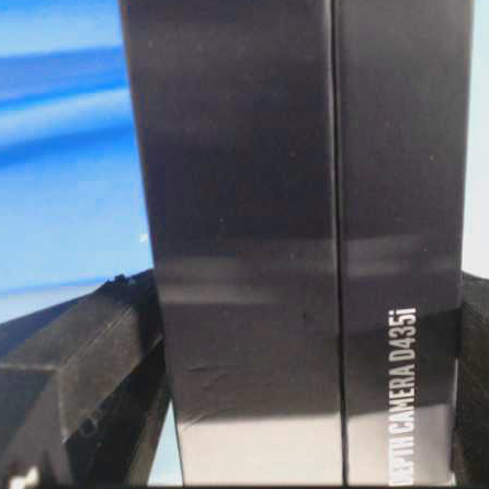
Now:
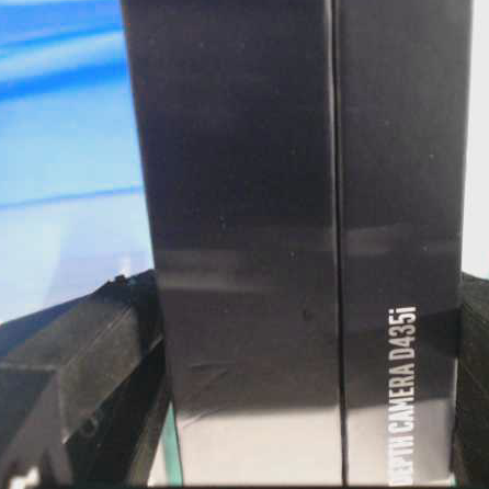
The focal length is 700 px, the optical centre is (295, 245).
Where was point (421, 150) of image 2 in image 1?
moved
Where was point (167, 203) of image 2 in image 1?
moved
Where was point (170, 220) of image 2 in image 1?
moved
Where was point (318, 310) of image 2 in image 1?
moved
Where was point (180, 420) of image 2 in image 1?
moved
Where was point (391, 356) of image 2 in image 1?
moved
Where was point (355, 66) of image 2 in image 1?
moved
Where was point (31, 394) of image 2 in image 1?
on the gripper
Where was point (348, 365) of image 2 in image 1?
moved
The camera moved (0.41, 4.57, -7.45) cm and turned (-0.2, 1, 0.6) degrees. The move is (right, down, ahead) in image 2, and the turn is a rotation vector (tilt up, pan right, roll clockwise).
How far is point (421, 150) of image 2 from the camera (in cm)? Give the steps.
In image 1: it moved, so can't triangulate
Depth by eye ≈ 11.0 cm
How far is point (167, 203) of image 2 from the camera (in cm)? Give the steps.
In image 1: it moved, so can't triangulate
Depth by eye ≈ 10.9 cm
